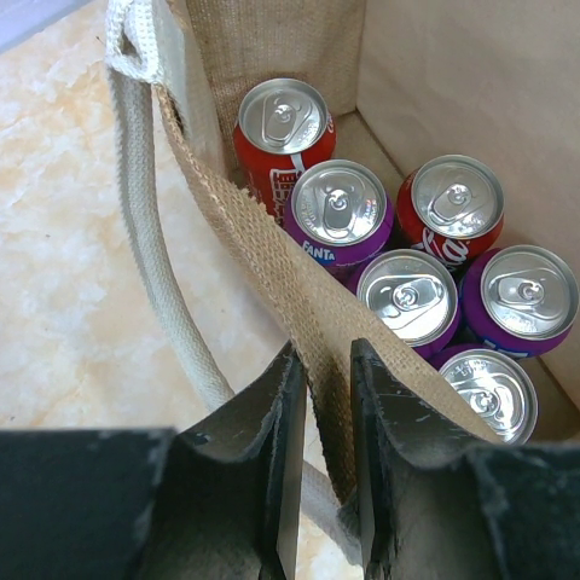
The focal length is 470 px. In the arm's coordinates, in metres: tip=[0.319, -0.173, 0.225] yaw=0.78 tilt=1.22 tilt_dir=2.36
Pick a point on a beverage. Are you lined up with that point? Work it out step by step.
Beverage: pixel (518, 289)
Spot straight below the gripper: (330, 351)
Gap right in the image ≈ 0.098 m
Gap up in the image ≈ 0.055 m
Image right, in the arm's axes = (cos(yaw), sin(yaw)) = (cos(0.78), sin(0.78)) = (0.711, 0.703)
Image up, in the arm's axes = (-sin(yaw), cos(yaw)) = (-0.703, 0.711)
Move = gap right × image right + gap up × image up = 0.098 × (0.711, 0.703) + 0.055 × (-0.703, 0.711) = (0.031, 0.108) m
Target = tip + move = (0.319, -0.173) + (0.031, 0.108) = (0.350, -0.065) m
Length of the move = √(0.031² + 0.108²) = 0.112 m
Lined up (within 0.02 m)? 0.112 ≥ 0.02, so no
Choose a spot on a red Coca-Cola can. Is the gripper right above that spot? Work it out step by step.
Red Coca-Cola can: pixel (285, 127)
Spot straight below the gripper: (330, 351)
Gap right in the image ≈ -0.031 m
Gap up in the image ≈ 0.155 m
Image right, in the arm's axes = (cos(yaw), sin(yaw)) = (cos(0.78), sin(0.78)) = (0.711, 0.703)
Image up, in the arm's axes = (-sin(yaw), cos(yaw)) = (-0.703, 0.711)
Move = gap right × image right + gap up × image up = -0.031 × (0.711, 0.703) + 0.155 × (-0.703, 0.711) = (-0.131, 0.088) m
Target = tip + move = (0.319, -0.173) + (-0.131, 0.088) = (0.188, -0.085) m
Length of the move = √((-0.131)² + 0.088²) = 0.158 m
Lined up (within 0.02 m)? 0.158 ≥ 0.02, so no
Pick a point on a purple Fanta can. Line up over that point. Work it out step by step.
Purple Fanta can: pixel (338, 216)
Spot straight below the gripper: (330, 351)
Gap right in the image ≈ 0.000 m
Gap up in the image ≈ 0.097 m
Image right, in the arm's axes = (cos(yaw), sin(yaw)) = (cos(0.78), sin(0.78)) = (0.711, 0.703)
Image up, in the arm's axes = (-sin(yaw), cos(yaw)) = (-0.703, 0.711)
Move = gap right × image right + gap up × image up = 0.000 × (0.711, 0.703) + 0.097 × (-0.703, 0.711) = (-0.068, 0.069) m
Target = tip + move = (0.319, -0.173) + (-0.068, 0.069) = (0.251, -0.104) m
Length of the move = √((-0.068)² + 0.069²) = 0.097 m
Lined up before moving (within 0.02 m)? 0.097 ≥ 0.02, so no
